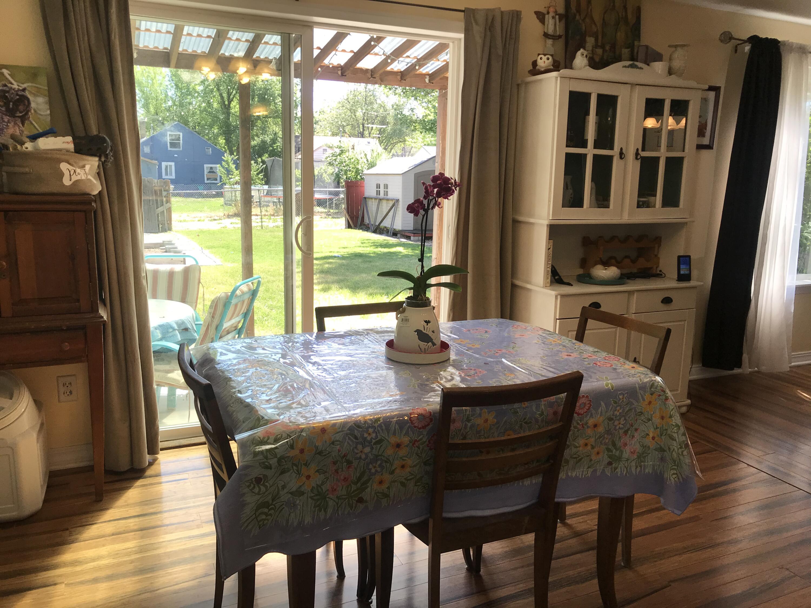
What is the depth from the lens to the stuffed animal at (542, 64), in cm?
338.9
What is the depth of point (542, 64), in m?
3.334
